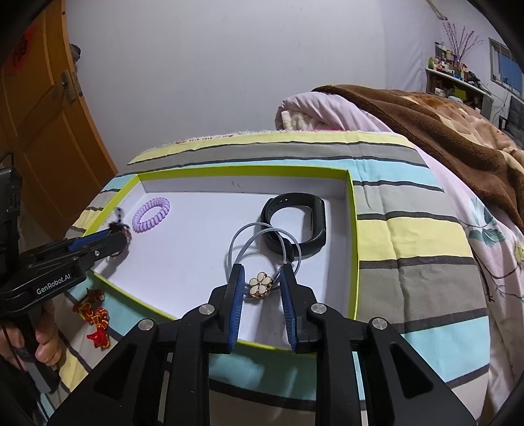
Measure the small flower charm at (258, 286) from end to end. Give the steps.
True span ≈ 1.8 cm
Endpoints: (253, 297), (265, 273)
Span in the image = √((265 - 253)² + (297 - 273)²) = 27 px
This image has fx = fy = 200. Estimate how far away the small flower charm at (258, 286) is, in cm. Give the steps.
Depth = focal length · true span / span in the image = 200 · 1.8 / 27 = 13.3 cm
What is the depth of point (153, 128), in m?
1.054
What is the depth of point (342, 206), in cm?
17.5
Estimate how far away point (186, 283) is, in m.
0.151
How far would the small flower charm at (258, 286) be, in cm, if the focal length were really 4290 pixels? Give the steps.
Depth = focal length · true span / span in the image = 4290 · 1.8 / 27 = 286.0 cm
